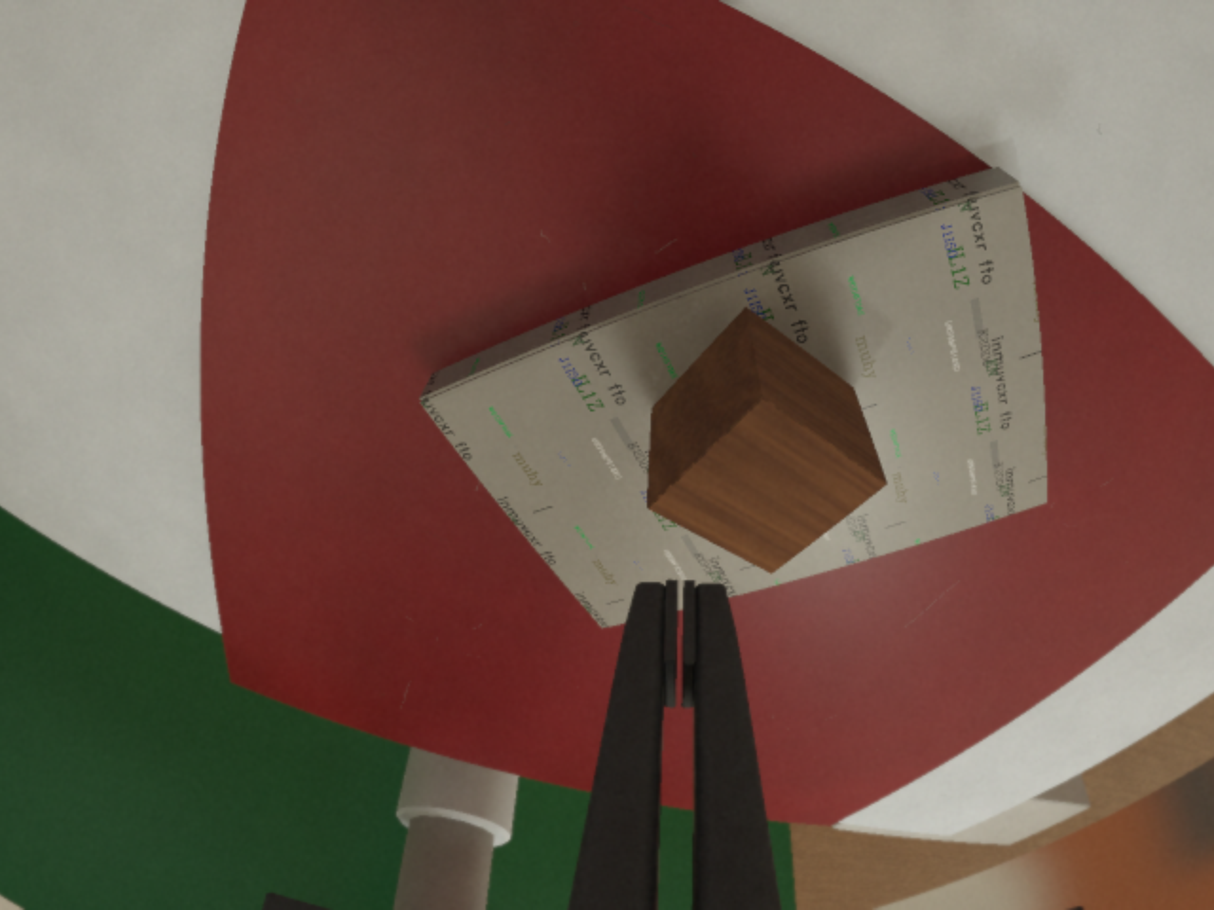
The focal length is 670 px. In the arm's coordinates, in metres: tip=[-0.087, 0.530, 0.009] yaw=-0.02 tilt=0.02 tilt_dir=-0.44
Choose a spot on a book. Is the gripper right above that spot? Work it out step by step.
Book: pixel (846, 298)
Spot straight below the gripper: (680, 497)
Gap right in the picture ~ 0.042 m
Gap up in the picture ~ 0.032 m
Picture right, in the arm's axes = (cos(yaw), sin(yaw)) = (cos(-0.02), sin(-0.02)) = (1.000, -0.020)
Picture up, in the arm's axes = (-sin(yaw), cos(yaw)) = (0.020, 1.000)
Move = gap right * picture right + gap up * picture up = 0.042 * (1.000, -0.020) + 0.032 * (0.020, 1.000) = (0.043, 0.031) m
New position = tip + move = (-0.087, 0.530) + (0.043, 0.031) = (-0.044, 0.561) m
Length of the move = sqrt(0.043**2 + 0.031**2) = 0.053 m
Lined up (within 0.02 m)? 0.053 >= 0.02, so no
